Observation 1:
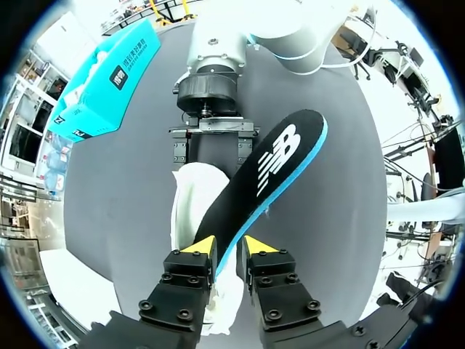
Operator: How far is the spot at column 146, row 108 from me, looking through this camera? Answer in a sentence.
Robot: In camera coordinates, the spot at column 146, row 108 has a depth of 30.9 cm.
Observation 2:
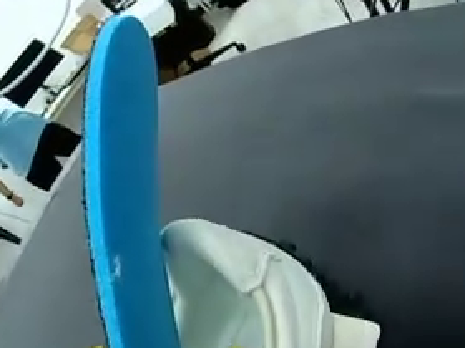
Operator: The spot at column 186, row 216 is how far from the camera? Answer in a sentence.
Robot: The image puts the spot at column 186, row 216 at a depth of 35.3 cm.
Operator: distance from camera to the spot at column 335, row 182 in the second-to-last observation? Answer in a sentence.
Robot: The camera sees the spot at column 335, row 182 in the second-to-last observation at a depth of 24.4 cm.
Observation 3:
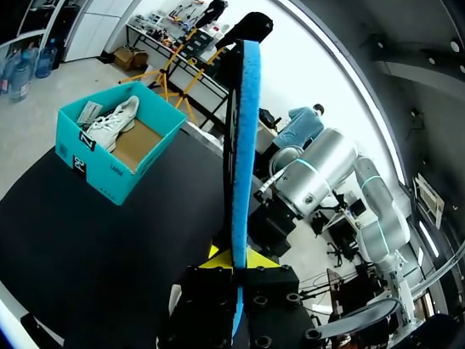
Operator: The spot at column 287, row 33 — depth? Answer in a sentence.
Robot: The distance from the camera to the spot at column 287, row 33 is 216.7 cm.
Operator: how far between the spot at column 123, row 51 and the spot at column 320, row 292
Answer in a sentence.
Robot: Going straight from the spot at column 123, row 51 to the spot at column 320, row 292 covers 413.1 cm.
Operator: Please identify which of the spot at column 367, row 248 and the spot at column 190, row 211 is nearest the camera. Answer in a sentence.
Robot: Measured from the camera, the closer of the spot at column 367, row 248 and the spot at column 190, row 211 is the spot at column 367, row 248.
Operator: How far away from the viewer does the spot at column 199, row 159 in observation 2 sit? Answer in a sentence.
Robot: The spot at column 199, row 159 in observation 2 appears at a camera distance of 40.3 cm.
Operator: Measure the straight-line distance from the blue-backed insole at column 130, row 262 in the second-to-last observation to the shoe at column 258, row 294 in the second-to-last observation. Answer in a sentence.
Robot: The distance from the blue-backed insole at column 130, row 262 in the second-to-last observation to the shoe at column 258, row 294 in the second-to-last observation is 4.9 cm.
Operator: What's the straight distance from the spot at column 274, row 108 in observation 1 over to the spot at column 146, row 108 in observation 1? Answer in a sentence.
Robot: The Euclidean distance from the spot at column 274, row 108 in observation 1 to the spot at column 146, row 108 in observation 1 measures 30.0 cm.
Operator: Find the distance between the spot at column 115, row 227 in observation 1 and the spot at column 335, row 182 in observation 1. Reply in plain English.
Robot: Straight-line distance, the spot at column 115, row 227 in observation 1 to the spot at column 335, row 182 in observation 1: 46.9 cm.
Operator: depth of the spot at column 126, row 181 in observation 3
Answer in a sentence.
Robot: The distance between the lens and the spot at column 126, row 181 in observation 3 is 36.5 cm.
